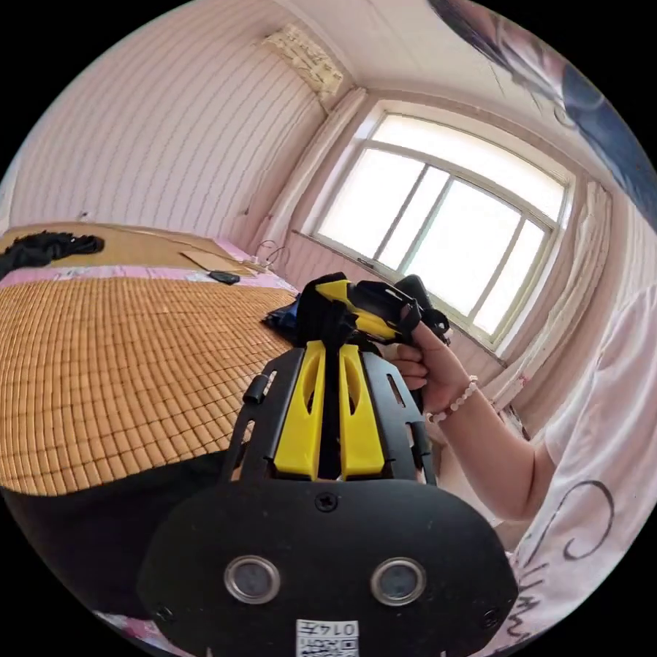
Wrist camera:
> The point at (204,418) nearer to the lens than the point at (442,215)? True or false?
True.
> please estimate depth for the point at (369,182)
5.2 ft.
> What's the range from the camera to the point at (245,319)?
2.4 ft.
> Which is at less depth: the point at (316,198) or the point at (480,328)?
The point at (480,328).
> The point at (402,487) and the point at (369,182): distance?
6.8 ft.
